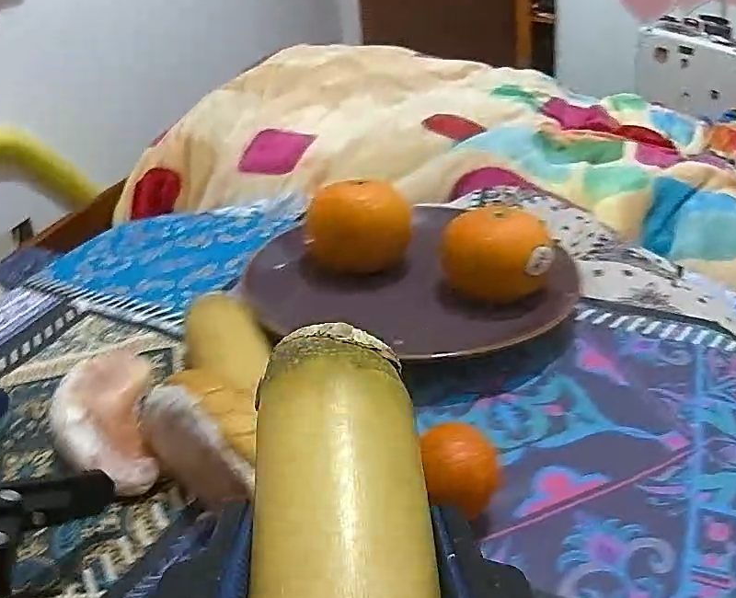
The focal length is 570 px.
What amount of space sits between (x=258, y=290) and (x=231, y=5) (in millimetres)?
1985

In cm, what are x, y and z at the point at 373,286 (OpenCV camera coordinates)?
(0.4, -0.7, 34.1)

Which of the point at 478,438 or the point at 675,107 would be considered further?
the point at 675,107

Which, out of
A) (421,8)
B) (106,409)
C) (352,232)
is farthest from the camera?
(421,8)

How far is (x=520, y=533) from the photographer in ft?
0.626

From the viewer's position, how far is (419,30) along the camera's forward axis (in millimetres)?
2592

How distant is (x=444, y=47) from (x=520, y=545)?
276.2 centimetres

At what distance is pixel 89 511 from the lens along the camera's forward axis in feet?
0.578

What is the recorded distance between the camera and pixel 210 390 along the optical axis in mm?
190

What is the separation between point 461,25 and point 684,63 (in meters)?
1.339

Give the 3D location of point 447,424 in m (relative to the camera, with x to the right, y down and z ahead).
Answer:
(0.029, 0.045, 0.200)

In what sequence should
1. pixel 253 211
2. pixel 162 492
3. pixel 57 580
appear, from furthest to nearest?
pixel 253 211
pixel 162 492
pixel 57 580

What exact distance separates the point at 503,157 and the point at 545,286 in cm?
28.7

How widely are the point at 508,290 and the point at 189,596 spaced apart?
0.248 m

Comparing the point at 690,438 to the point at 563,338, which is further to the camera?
the point at 563,338

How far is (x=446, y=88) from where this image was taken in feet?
2.968

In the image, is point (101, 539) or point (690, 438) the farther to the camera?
point (690, 438)

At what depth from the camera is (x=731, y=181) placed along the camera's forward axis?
0.588m

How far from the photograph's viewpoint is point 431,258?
36.7cm

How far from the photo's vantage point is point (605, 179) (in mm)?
589

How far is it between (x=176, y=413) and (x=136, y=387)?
0.243 feet

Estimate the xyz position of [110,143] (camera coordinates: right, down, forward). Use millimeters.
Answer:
(-745, -482, 1522)

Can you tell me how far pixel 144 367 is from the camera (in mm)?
269
